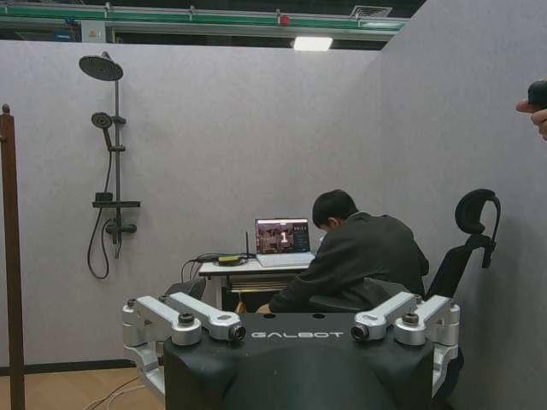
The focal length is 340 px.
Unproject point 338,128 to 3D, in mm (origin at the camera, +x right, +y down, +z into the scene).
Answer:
(482, -559, 2364)

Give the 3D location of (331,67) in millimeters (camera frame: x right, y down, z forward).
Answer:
(432, -993, 2351)

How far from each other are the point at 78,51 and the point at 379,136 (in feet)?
7.009

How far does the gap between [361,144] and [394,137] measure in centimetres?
24.7

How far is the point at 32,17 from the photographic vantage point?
370.7cm

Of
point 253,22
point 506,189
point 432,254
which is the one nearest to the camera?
point 506,189

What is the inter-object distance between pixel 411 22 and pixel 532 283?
153.8cm

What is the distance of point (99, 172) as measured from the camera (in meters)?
2.213

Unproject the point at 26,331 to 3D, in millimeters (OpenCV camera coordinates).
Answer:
(-1598, 820, 2173)

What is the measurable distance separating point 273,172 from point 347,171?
525 millimetres

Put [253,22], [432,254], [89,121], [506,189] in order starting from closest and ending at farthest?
[506,189] → [432,254] → [89,121] → [253,22]

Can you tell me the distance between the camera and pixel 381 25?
4.154 meters

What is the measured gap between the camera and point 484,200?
1219 millimetres

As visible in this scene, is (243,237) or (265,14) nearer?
(243,237)

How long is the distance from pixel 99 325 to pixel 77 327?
143mm

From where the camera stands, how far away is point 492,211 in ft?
4.367

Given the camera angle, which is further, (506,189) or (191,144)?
(191,144)

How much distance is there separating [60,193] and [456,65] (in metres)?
2.427

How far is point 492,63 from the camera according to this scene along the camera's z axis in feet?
4.446

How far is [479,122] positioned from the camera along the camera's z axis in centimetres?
143.1

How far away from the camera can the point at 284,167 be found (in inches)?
91.81

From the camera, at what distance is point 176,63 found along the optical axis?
2250 millimetres
